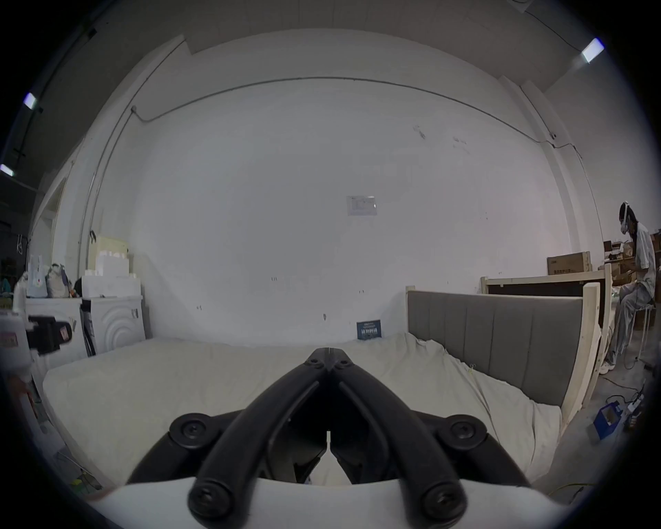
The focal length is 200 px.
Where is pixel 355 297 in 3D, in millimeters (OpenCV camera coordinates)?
(176, 231, 1350)

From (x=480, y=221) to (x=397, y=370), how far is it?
1.647 meters

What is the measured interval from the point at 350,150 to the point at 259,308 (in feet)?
4.753

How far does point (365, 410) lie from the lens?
5.5 centimetres

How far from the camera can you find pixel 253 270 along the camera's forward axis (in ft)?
4.342

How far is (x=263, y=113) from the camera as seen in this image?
4.773ft

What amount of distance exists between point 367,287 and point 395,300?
0.235 m

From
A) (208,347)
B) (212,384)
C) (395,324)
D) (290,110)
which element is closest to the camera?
(212,384)

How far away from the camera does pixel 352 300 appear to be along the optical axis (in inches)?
53.02

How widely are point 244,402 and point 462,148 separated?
268.0 cm

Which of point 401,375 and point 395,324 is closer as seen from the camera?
point 401,375

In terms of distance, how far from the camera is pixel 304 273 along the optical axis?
1344 millimetres

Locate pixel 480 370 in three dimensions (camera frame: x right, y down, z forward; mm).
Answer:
(538, 379, 501)

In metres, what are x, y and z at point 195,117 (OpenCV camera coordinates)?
(-1.512, -1.640, 1.415)

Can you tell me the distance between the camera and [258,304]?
130.1cm

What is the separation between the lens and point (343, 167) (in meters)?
1.441

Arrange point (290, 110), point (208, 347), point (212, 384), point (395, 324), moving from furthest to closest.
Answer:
point (290, 110)
point (395, 324)
point (208, 347)
point (212, 384)

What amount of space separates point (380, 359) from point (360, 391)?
0.923 meters

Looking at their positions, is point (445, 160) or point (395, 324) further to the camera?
point (445, 160)

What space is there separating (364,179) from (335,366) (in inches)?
61.39

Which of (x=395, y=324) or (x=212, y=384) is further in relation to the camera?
(x=395, y=324)

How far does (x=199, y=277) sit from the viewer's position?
1288mm

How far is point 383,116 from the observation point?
5.037 feet
